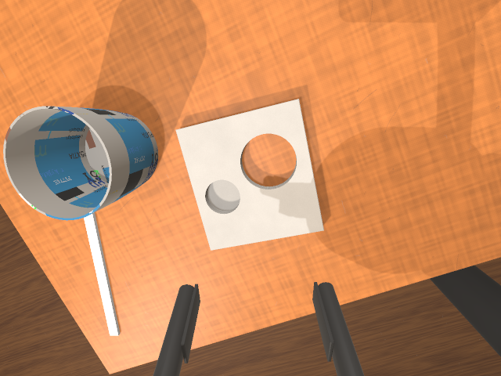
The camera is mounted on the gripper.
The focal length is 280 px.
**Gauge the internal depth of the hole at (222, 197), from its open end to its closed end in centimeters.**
0.9

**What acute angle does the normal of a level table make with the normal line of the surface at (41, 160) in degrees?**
89

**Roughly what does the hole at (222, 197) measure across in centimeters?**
3.4

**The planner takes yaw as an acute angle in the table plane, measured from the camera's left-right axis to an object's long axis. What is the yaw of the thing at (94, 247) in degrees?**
86

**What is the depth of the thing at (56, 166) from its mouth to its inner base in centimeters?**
8.0

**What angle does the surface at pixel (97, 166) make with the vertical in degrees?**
90

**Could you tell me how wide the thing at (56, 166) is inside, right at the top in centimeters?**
7.7

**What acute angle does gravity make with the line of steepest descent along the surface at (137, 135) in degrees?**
2

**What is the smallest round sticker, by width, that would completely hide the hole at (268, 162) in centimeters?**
5.1

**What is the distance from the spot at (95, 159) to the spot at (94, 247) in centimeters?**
9.6

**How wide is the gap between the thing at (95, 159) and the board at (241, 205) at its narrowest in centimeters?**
2.5

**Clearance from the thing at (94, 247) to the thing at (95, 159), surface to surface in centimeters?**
0.7

